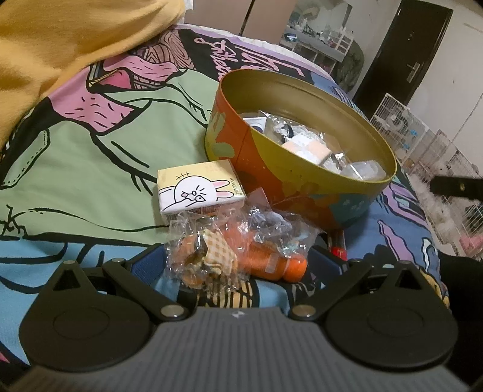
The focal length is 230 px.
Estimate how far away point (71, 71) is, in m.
0.26
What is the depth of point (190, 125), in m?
0.30
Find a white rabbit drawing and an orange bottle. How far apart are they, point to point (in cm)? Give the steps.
White rabbit drawing: at (196, 188), depth ≈ 19.7 cm
Orange bottle: at (241, 250), depth ≈ 18.0 cm
Gap in the image plane ≈ 6.4 cm
Depth gap = 19.7 - 18.0 = 1.7 cm
Distance = √(gap in the image plane² + depth gap²) = √(6.4² + 1.7²) = 6.6 cm
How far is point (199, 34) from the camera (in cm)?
66.8
